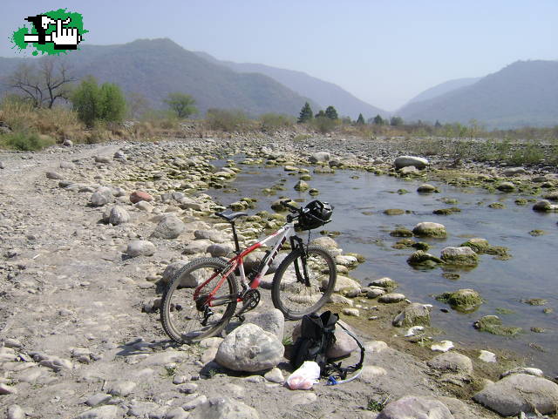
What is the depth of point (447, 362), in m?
4.09
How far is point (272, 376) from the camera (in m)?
3.32
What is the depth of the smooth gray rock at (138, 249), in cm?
598.8
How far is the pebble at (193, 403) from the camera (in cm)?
289.6
